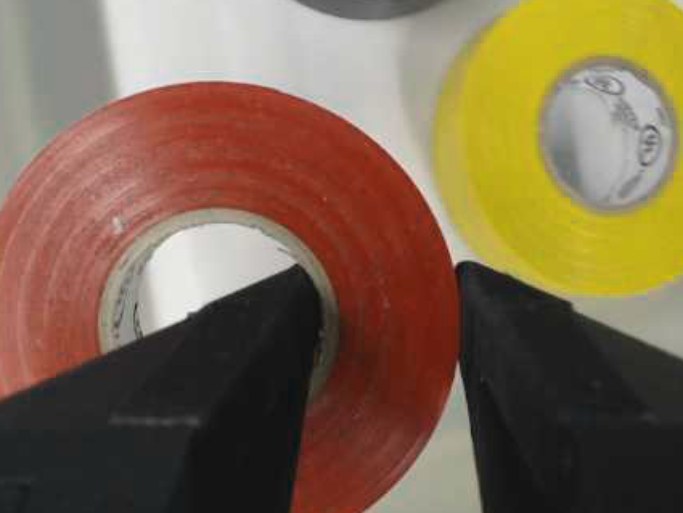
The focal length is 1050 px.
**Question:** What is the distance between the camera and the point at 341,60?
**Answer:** It's about 9.6 inches away.

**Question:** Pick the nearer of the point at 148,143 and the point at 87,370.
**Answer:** That would be the point at 87,370.

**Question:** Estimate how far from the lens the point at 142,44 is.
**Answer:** 9.2 inches or so.

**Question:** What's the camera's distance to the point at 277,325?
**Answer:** Maybe 5.0 inches.

